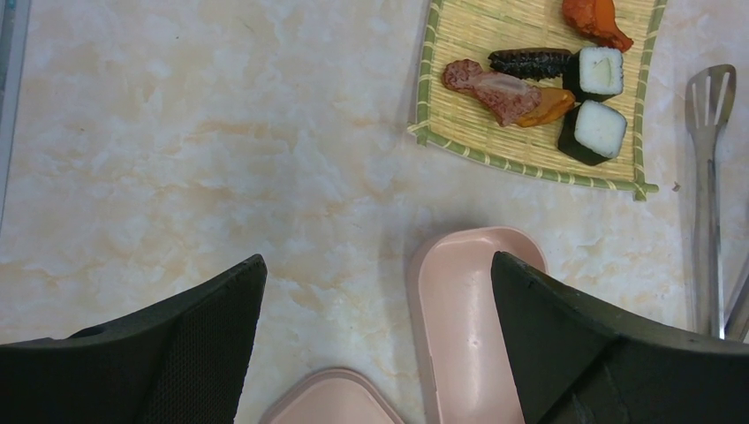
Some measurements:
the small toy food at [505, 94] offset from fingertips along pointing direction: 185 millimetres.
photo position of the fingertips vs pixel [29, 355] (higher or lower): Higher.
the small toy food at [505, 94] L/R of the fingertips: Right.
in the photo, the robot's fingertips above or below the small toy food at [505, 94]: Below.
